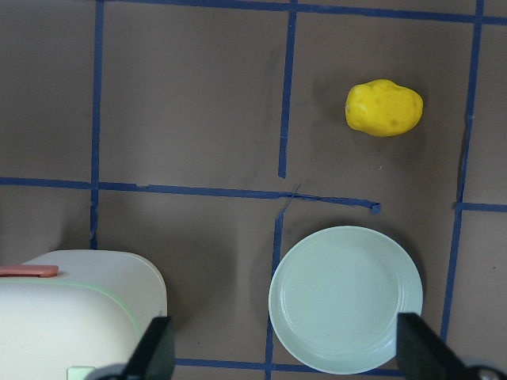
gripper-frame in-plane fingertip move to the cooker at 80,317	0.16 m to the left / 0.06 m down
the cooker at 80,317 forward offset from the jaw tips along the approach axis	0.14 m
